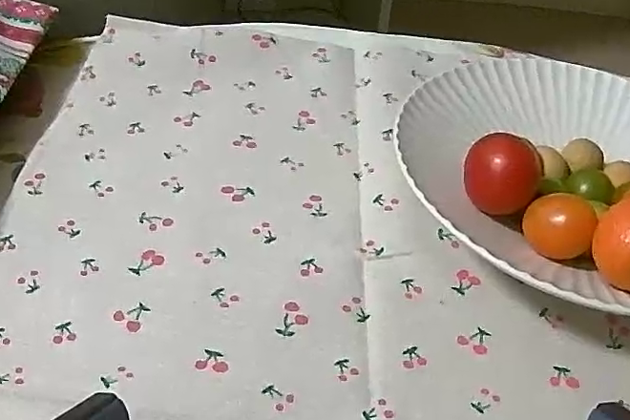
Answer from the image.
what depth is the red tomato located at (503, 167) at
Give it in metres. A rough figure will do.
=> roughly 0.32m
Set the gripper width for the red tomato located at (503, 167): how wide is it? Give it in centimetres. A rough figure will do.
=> roughly 4cm
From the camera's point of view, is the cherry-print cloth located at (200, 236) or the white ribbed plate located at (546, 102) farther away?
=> the white ribbed plate
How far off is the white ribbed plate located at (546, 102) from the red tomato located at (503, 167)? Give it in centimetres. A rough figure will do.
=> roughly 12cm
